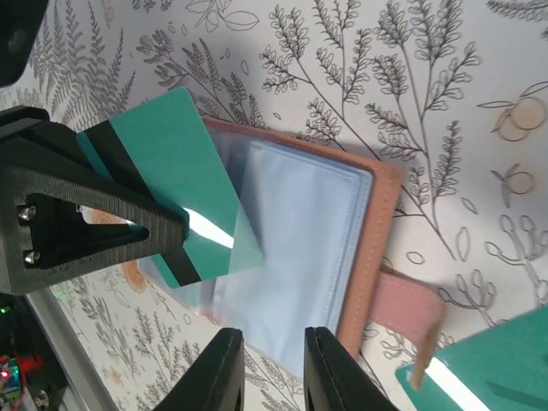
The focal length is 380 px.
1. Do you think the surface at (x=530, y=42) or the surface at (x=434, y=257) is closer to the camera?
The surface at (x=530, y=42).
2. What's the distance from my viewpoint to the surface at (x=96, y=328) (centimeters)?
About 29.8 cm.
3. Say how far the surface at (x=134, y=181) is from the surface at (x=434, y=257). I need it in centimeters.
About 12.6 cm.
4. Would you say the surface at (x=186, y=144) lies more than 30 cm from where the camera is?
No.
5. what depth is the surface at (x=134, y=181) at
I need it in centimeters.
About 16.7 cm.
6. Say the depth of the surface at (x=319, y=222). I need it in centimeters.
About 15.4 cm.
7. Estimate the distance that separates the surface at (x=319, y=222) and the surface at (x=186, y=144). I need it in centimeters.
About 6.4 cm.
